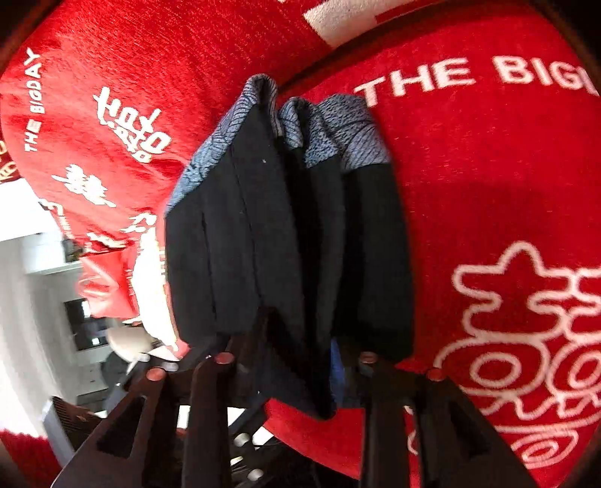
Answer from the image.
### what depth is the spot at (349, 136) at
4.4 inches

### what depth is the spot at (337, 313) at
4.7 inches

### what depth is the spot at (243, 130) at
4.5 inches

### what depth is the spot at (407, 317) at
4.3 inches

